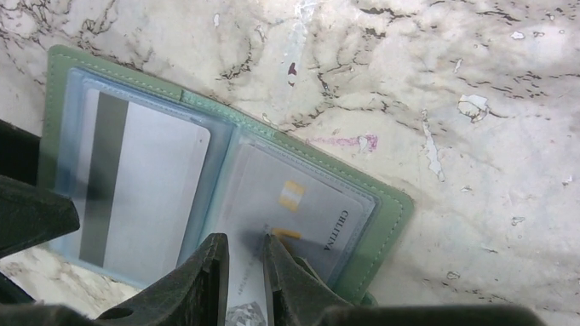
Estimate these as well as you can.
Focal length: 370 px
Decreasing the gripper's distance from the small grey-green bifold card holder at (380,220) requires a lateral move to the right.
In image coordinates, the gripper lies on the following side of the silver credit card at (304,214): left.
